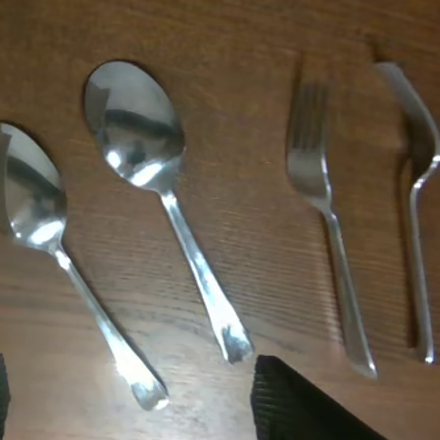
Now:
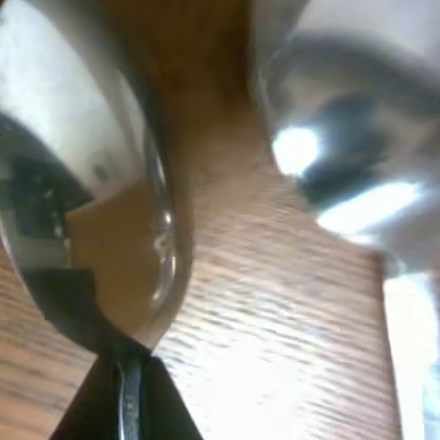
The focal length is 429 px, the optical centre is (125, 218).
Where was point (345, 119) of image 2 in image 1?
[128, 142]
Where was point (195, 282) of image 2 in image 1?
[85, 223]
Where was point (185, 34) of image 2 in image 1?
[60, 117]
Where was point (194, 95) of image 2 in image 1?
[68, 141]
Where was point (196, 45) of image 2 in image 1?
[66, 121]
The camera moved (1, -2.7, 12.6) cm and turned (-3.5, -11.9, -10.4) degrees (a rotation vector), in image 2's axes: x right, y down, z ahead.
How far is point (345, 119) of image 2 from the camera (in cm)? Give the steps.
Match in image 1: (128, 142)
Lens distortion: small
With the camera's turn undone = (128, 142) rotated by (3.5, 11.9, 10.4) degrees = (236, 122)
Disparity in x = 236 − 345 = -109 px
Pixels from centre = 236 − 125 = 111 px
Depth = (focal length × move right − pixels from centre × move ahead) / disparity = (429 × 1 − 111 × 12.6) / (-109) = (429 − 1398.6) / (-109) = -969.6 / (-109) = 8.9 cm
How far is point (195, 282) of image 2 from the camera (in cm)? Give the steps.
Match in image 1: (85, 223)
Lens distortion: small
With the camera's turn undone = (85, 223) rotated by (3.5, 11.9, 10.4) degrees = (176, 198)
Disparity in y = 198 − 282 = -84 px
Pixels from centre = 198 − 218 = -20 px
Depth = (focal length × move down − pixels from centre × move ahead) / disparity = (429 × (-2.7) − (-20) × 12.6) / (-84) = (-1158.3 − (-252)) / (-84) = -906.3 / (-84) = 10.8 cm
